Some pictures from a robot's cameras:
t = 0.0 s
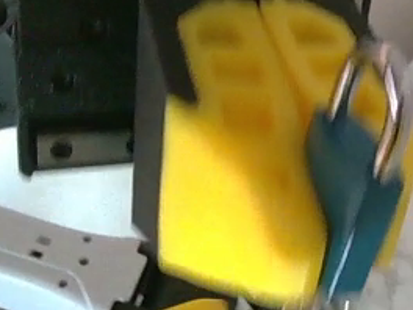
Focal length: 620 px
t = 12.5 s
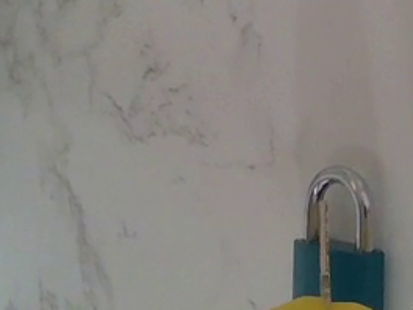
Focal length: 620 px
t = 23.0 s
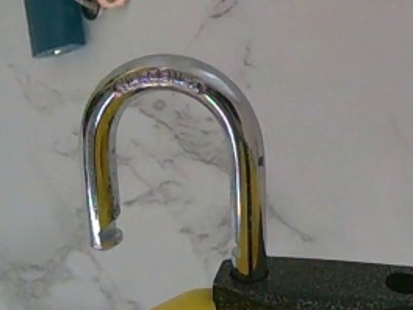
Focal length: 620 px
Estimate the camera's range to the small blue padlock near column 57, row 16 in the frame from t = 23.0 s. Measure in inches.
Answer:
9.3
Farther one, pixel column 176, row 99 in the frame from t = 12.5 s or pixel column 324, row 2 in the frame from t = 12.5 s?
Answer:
pixel column 176, row 99 in the frame from t = 12.5 s
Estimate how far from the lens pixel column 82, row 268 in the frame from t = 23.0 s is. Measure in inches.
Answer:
10.2
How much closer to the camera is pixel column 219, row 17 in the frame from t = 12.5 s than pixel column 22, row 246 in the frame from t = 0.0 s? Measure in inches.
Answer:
8.7
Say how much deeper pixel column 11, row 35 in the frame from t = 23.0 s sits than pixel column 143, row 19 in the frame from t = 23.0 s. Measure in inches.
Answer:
2.0
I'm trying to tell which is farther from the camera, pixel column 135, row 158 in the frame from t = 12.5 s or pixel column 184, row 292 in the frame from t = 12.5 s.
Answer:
pixel column 135, row 158 in the frame from t = 12.5 s
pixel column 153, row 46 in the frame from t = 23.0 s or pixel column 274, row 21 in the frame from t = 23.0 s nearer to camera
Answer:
pixel column 274, row 21 in the frame from t = 23.0 s
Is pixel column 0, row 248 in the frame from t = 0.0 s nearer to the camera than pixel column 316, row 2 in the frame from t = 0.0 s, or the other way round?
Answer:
pixel column 316, row 2 in the frame from t = 0.0 s
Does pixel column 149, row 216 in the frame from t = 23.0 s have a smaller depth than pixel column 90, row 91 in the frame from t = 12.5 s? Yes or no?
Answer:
yes
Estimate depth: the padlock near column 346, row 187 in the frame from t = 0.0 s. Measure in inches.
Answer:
3.8
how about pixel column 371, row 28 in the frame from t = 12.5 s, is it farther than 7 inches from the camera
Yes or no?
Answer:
no
